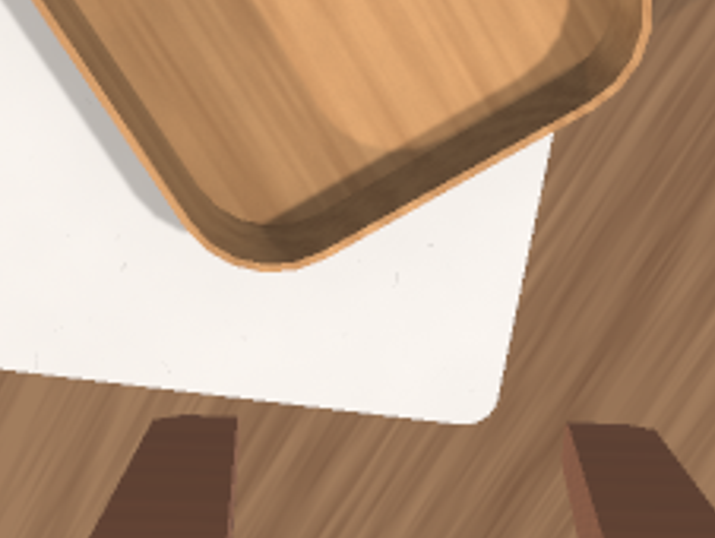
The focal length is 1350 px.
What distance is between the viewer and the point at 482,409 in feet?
1.463

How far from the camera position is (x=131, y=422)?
44.2 cm

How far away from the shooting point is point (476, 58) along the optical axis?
0.397 metres

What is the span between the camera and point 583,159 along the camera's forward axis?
41.5 cm

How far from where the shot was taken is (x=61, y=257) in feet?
1.371

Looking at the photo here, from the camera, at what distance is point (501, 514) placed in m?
0.462
